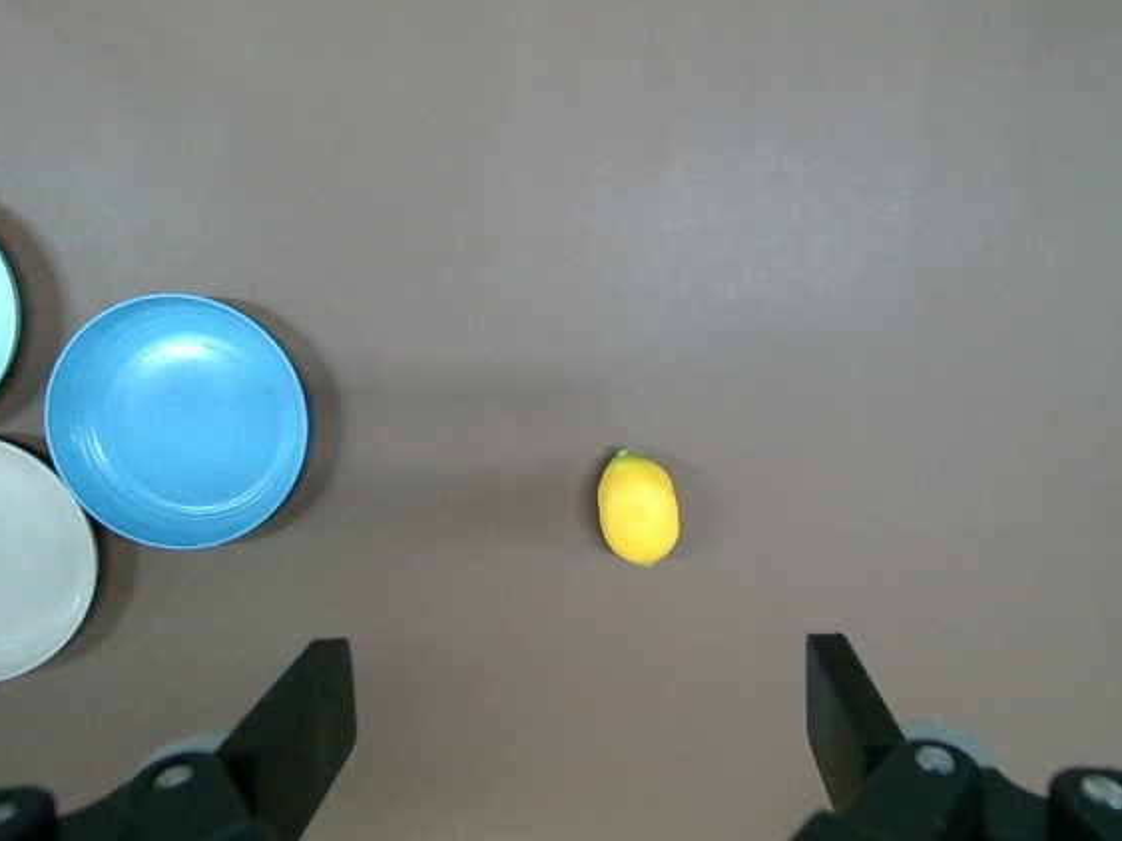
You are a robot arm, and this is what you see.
Q1. For a 3 cm opening, is the lemon at 638,507 narrow enough? (yes/no)
A1. no

Q2. Before the grasp: does the blue plate at 174,411 fit within a 36 cm grip aperture? (yes/no)
A2. yes

Q3. i need the depth for the lemon at 638,507
Answer in cm. Reply in plain English.
A3. The depth of the lemon at 638,507 is 56.8 cm.

